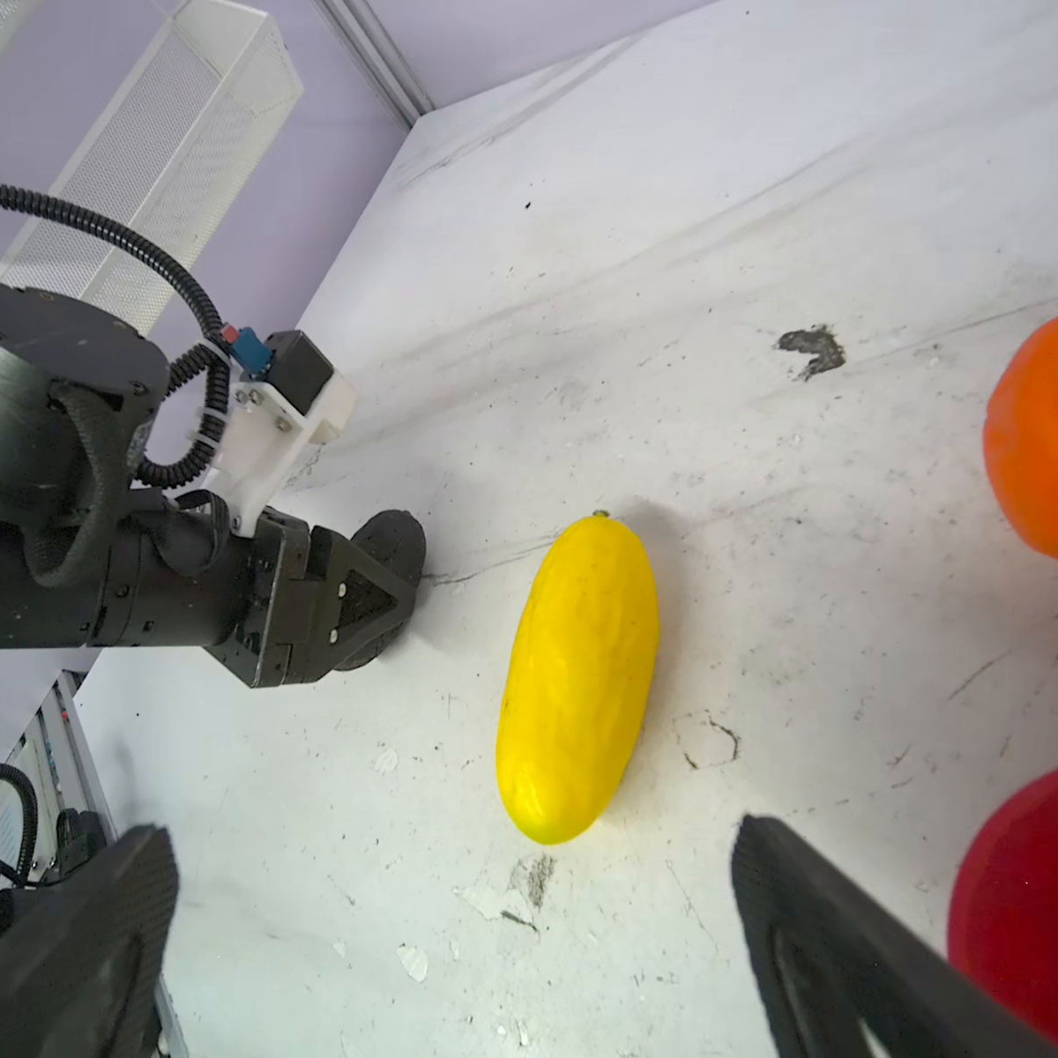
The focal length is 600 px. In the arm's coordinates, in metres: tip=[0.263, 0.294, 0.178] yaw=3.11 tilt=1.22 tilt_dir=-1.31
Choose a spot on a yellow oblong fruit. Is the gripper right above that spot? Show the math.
Yellow oblong fruit: pixel (583, 663)
Spot straight below the gripper: (736, 922)
Gap right in the image ~ -0.019 m
Gap up in the image ~ 0.073 m
Image right, in the arm's axes = (cos(yaw), sin(yaw)) = (cos(3.11), sin(3.11)) = (-1.000, 0.032)
Image up, in the arm's axes = (-sin(yaw), cos(yaw)) = (-0.032, -1.000)
Move = gap right * image right + gap up * image up = -0.019 * (-1.000, 0.032) + 0.073 * (-0.032, -1.000) = (0.017, -0.074) m
Goal = tip + move = (0.263, 0.294) + (0.017, -0.074) = (0.280, 0.220) m
Length of the move = sqrt(0.017**2 + (-0.074)**2) = 0.076 m
Lined up (within 0.02 m)? 0.076 >= 0.02, so no
